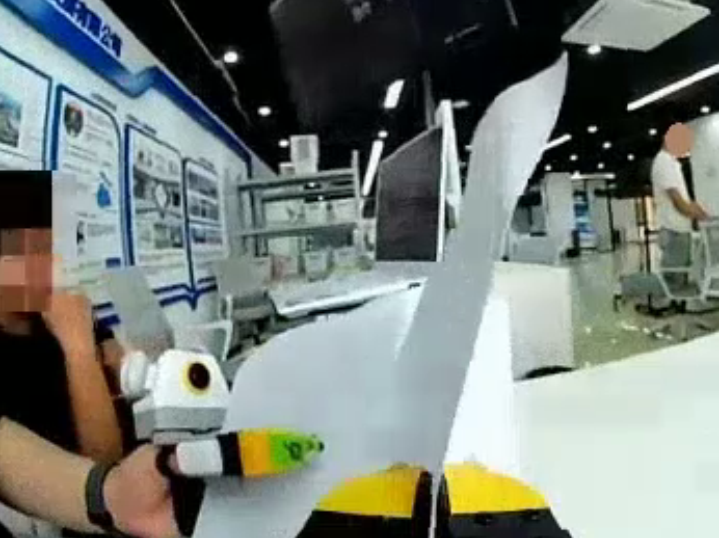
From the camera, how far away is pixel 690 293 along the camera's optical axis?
2374 millimetres

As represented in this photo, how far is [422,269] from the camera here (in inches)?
26.42

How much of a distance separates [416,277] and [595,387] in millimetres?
311

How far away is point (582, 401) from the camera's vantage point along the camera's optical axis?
437 millimetres

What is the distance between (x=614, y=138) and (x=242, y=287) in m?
4.390

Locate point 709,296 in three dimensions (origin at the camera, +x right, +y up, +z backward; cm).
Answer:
(222.7, -18.0, -215.7)

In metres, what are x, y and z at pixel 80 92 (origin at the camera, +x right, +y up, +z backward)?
(-1.497, 0.893, -1.815)

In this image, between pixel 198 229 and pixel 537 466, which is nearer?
pixel 537 466

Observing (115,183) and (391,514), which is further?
(115,183)

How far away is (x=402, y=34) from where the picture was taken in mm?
677

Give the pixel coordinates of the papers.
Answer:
(481, 241)

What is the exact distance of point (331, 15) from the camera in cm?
78.6

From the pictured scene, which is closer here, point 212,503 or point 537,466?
point 212,503

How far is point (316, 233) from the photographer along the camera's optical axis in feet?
16.363

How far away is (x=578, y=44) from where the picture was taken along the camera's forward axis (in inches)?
121.38

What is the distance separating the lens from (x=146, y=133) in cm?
267.0

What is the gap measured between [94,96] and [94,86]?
0.211 feet

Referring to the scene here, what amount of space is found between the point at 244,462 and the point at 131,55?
2.987 metres
